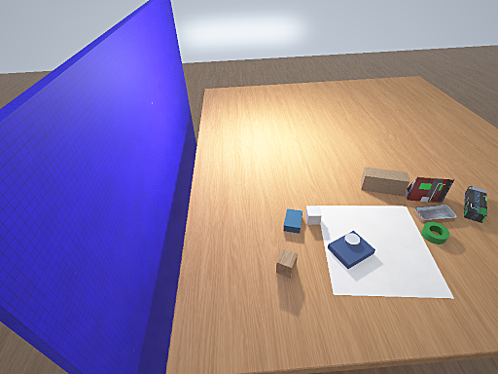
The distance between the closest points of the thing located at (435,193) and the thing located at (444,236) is 99 mm.
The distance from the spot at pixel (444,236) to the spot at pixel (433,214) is 92 mm.
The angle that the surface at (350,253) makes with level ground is 0°.
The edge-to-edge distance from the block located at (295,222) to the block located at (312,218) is 9 mm.
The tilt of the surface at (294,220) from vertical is 90°.
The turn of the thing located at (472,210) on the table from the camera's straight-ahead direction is 33°.
